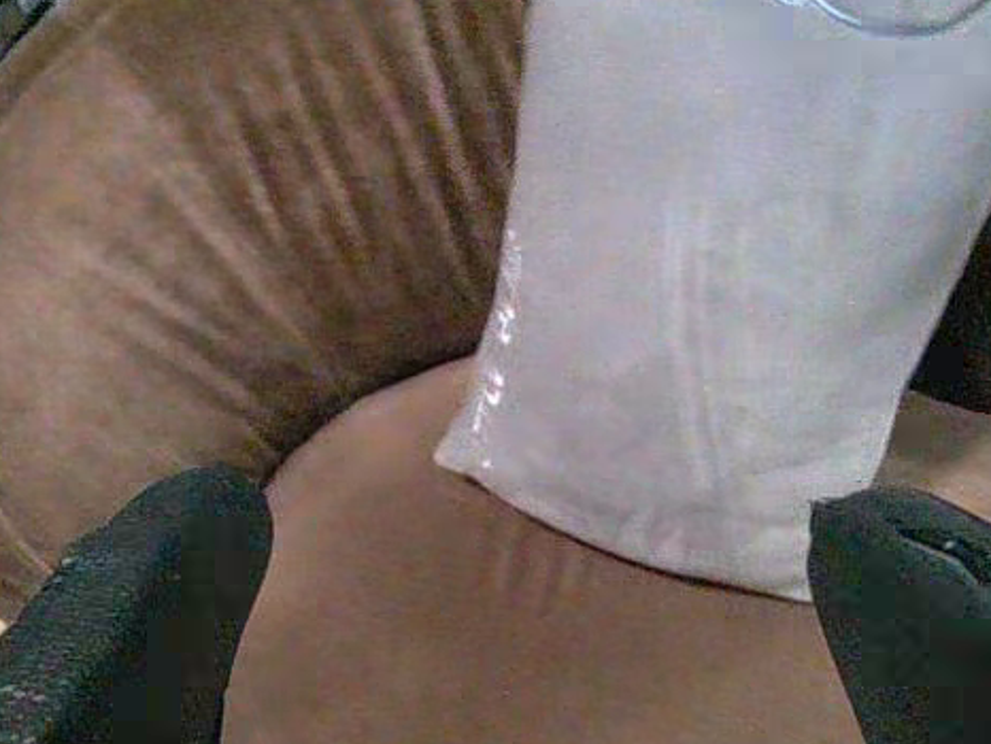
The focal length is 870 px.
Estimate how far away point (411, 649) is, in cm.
56.8
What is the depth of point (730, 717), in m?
0.492
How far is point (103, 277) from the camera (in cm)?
61.6
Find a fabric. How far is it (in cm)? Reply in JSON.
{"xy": [743, 226], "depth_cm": 41.4}
